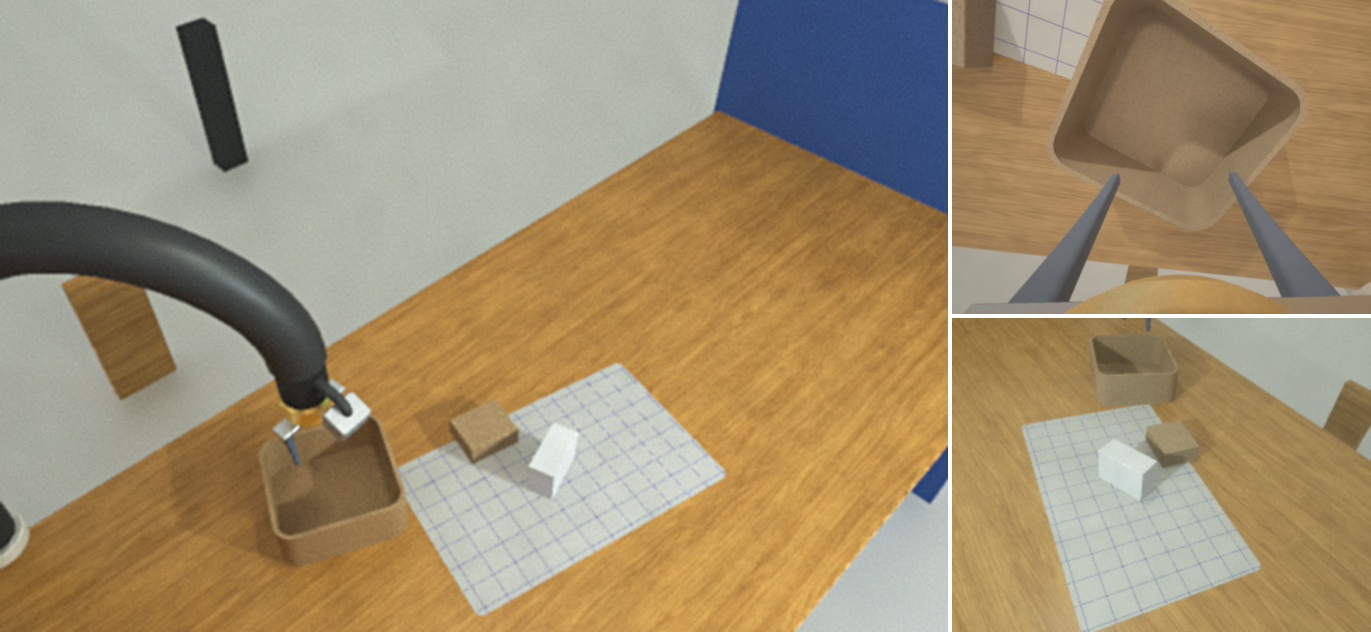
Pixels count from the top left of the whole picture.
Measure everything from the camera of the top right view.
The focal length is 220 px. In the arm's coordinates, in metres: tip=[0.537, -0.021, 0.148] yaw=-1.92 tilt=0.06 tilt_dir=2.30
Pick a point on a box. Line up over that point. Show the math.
Box: at (961, 24)
Going straight down, the gripper lands at: (1177, 118)
Error right in the image: about -0.186 m
Error up in the image: about 0.096 m
Image right, in the arm's axes = (cos(yaw), sin(yaw)) = (cos(-1.92), sin(-1.92)) = (-0.342, -0.940)
Image up, in the arm's axes = (-sin(yaw), cos(yaw)) = (0.940, -0.342)
Move = error right * image right + error up * image up = -0.186 * (-0.342, -0.940) + 0.096 * (0.940, -0.342) = (0.154, 0.142) m
Goal = tip + move = (0.537, -0.021) + (0.154, 0.142) = (0.691, 0.121) m
Distance to move = sqrt(0.154^2 + 0.142^2) = 0.209 m
Lined up to begin with (within 0.02 m)? 0.209 >= 0.02, so no
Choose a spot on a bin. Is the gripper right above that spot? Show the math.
Bin: at (1171, 108)
Going straight down, the gripper lands at: (1177, 118)
Error right in the image: about -0.008 m
Error up in the image: about 0.012 m
Image right, in the arm's axes = (cos(yaw), sin(yaw)) = (cos(-1.92), sin(-1.92)) = (-0.342, -0.940)
Image up, in the arm's axes = (-sin(yaw), cos(yaw)) = (0.940, -0.342)
Move = error right * image right + error up * image up = -0.008 * (-0.342, -0.940) + 0.012 * (0.940, -0.342) = (0.014, 0.003) m
Goal = tip + move = (0.537, -0.021) + (0.014, 0.003) = (0.551, -0.018) m
Distance to move = sqrt(0.014^2 + 0.003^2) = 0.014 m
Lined up (within 0.02 m)? 0.014 < 0.02, so yes
